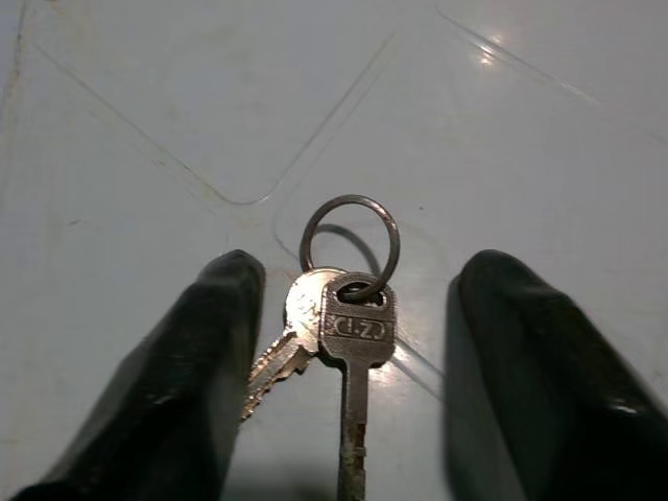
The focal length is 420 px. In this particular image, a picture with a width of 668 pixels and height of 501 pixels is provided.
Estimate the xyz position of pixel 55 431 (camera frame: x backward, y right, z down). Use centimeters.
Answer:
(-9.2, -6.0, 4.2)

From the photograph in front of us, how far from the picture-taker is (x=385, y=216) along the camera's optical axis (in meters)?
0.12

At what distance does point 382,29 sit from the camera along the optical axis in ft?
0.51

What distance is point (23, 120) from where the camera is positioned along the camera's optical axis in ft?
0.43

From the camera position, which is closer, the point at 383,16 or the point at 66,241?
the point at 66,241

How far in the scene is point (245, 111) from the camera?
133mm

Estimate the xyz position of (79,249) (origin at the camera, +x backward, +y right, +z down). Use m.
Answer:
(-0.112, -0.067, 0.003)

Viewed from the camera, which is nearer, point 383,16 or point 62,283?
point 62,283

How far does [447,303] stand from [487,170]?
0.04m

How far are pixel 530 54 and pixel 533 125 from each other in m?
0.03

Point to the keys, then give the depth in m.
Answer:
(339,318), 0.097 m

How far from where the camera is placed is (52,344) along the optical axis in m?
0.10

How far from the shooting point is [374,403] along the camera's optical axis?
97 mm

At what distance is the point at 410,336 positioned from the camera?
0.338ft

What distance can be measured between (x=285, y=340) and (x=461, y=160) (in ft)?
0.25

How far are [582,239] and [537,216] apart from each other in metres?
0.01

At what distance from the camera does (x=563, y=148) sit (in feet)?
0.44

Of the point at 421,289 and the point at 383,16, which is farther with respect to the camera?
the point at 383,16
